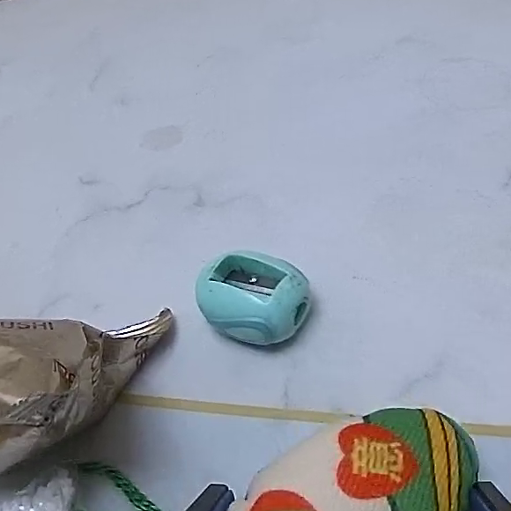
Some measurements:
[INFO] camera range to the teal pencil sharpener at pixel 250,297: 207mm.
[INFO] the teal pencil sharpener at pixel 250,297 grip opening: 38mm.
